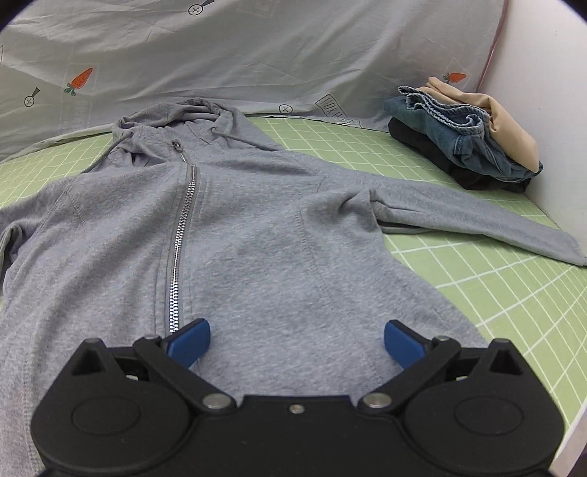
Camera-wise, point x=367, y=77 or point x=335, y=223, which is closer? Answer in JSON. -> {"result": "point x=335, y=223"}
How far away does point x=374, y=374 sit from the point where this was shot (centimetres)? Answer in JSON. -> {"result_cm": 12.8}
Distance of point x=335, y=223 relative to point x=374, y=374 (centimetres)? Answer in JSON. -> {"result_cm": 12.5}
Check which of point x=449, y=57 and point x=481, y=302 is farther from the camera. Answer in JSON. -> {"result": "point x=449, y=57"}
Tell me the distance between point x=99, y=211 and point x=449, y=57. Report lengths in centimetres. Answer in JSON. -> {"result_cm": 73.4}
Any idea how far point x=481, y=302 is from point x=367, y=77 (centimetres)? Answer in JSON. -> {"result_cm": 50.5}
